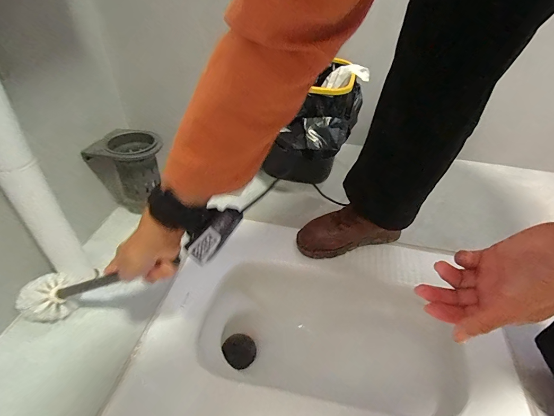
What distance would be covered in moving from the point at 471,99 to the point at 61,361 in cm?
73.4

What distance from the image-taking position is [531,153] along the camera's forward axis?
796 mm

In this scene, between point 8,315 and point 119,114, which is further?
point 119,114

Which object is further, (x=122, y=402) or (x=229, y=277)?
(x=229, y=277)

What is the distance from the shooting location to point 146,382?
1.551 ft

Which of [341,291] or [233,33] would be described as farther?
[341,291]

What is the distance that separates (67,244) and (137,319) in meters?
0.189

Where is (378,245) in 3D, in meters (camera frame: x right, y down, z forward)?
(0.225, 0.082, 0.671)

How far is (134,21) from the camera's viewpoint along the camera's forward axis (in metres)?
0.585

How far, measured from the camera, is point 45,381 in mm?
463

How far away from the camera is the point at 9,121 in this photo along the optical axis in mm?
408

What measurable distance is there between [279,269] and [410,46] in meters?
0.464

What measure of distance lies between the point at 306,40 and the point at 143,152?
19.48 inches

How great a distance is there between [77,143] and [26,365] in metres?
0.384

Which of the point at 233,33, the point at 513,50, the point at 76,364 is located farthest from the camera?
the point at 76,364

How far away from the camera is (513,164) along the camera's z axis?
0.816 metres

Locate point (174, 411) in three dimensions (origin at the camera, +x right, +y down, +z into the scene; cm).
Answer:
(-14.4, 28.9, 45.1)

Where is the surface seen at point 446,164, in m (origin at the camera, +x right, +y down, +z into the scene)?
(0.290, -0.074, 0.517)

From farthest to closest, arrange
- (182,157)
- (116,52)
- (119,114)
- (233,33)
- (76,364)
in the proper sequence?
(119,114) > (116,52) > (76,364) > (182,157) > (233,33)

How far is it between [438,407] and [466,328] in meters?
0.357

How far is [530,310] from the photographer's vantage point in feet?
0.732

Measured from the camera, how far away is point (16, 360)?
47.6 centimetres

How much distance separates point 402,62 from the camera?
459mm
